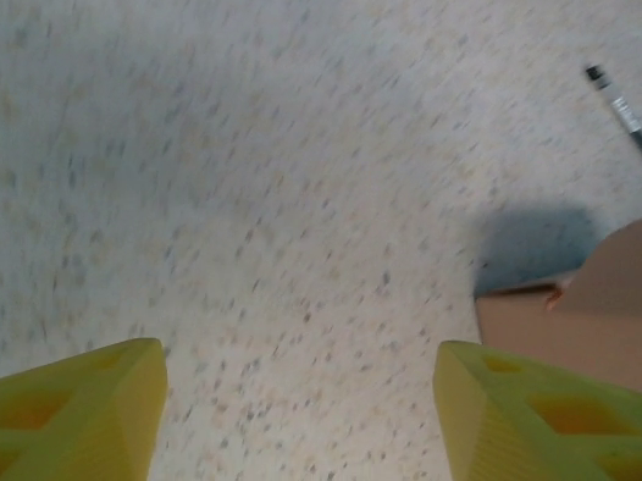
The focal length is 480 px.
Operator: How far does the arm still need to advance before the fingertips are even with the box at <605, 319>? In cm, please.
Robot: 5.8 centimeters.
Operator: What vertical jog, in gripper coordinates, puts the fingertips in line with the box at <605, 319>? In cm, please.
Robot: Down by 4.0 centimeters.
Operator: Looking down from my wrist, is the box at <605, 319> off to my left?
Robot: No.
